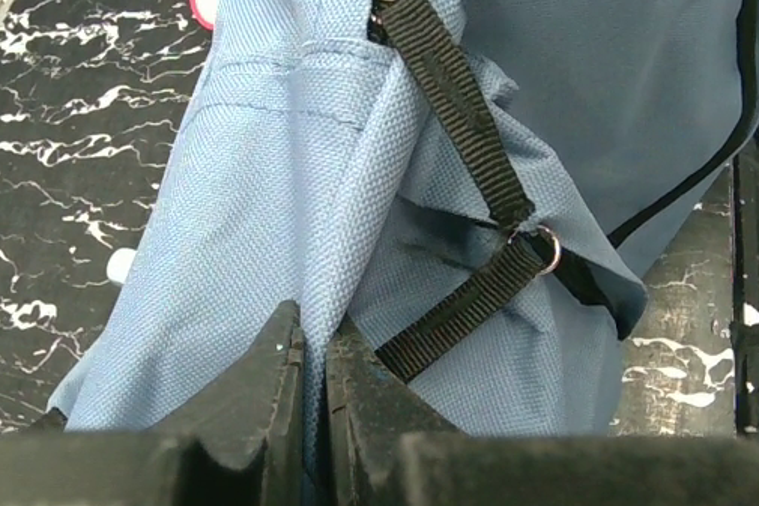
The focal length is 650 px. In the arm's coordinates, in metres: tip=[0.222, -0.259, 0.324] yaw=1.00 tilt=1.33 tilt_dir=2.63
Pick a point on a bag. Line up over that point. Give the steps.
Bag: at (361, 189)
Going straight down, the gripper lands at: (314, 317)
Error right in the image: about 0.017 m
Error up in the image: about 0.014 m
Image right, in the arm's axes = (cos(yaw), sin(yaw)) = (cos(1.00), sin(1.00)) = (0.540, 0.841)
Image up, in the arm's axes = (-sin(yaw), cos(yaw)) = (-0.841, 0.540)
Move = error right * image right + error up * image up = 0.017 * (0.540, 0.841) + 0.014 * (-0.841, 0.540) = (-0.003, 0.022) m
Goal = tip + move = (0.222, -0.259) + (-0.003, 0.022) = (0.219, -0.237) m
Length of the move = sqrt((-0.003)^2 + 0.022^2) = 0.022 m
Lined up before the move (within 0.02 m)? 0.022 >= 0.02, so no
